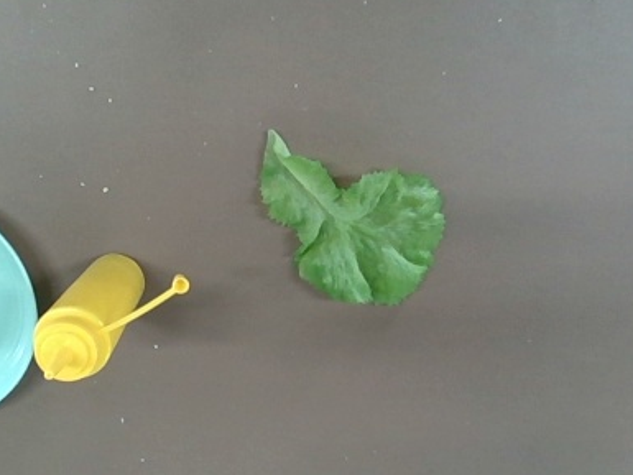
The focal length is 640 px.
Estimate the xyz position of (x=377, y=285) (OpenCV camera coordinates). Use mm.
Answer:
(49, 39, 526)

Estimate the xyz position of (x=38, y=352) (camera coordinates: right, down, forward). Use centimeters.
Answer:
(-16.5, 6.8, 36.1)

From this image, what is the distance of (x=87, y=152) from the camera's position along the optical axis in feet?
1.586

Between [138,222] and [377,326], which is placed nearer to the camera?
[138,222]

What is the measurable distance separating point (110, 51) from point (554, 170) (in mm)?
359

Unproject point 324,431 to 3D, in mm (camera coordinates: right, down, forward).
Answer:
(7, 172, 560)

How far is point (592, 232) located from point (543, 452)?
0.206 meters

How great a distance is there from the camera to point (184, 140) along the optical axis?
1.609 feet

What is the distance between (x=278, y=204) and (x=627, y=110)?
0.284 m

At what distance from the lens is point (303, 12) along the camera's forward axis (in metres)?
0.481

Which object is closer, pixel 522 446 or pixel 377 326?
pixel 377 326

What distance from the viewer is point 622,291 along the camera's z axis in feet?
1.836

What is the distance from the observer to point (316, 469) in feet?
1.859

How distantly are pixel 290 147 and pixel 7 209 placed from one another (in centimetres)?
22.9

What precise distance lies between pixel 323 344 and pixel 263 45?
246 mm

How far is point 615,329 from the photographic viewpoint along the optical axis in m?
0.567

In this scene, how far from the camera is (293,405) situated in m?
0.551

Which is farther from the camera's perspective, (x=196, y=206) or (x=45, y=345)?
(x=196, y=206)

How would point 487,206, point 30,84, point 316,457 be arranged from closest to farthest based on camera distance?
point 30,84, point 487,206, point 316,457

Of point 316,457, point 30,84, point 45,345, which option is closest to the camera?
point 45,345

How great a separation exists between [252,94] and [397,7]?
0.410ft

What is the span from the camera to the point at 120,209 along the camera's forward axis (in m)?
0.496

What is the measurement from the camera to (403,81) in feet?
1.641
